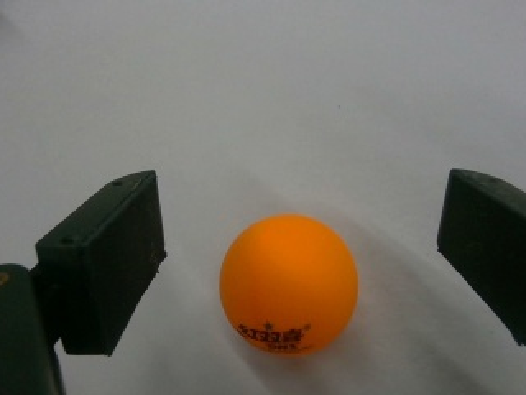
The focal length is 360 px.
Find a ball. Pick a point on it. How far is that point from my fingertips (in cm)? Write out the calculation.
Where the fingertips would meet: at (303, 218), depth ≈ 11.2 cm
Ball: at (290, 275), depth ≈ 9.0 cm
Forward = object depth - fingertip depth = 9.0 - 11.2 = -2.2 cm
Right of the fingertips ≈ -0.5 cm
Down from the fingertips ≈ 1.3 cm
Distance = √(forward² + right² + down²) = √((-2.2)² + (-0.5)² + 1.3²) = 2.6 cm
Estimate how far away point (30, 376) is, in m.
0.046
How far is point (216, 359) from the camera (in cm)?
11.5
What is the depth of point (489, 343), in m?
0.104
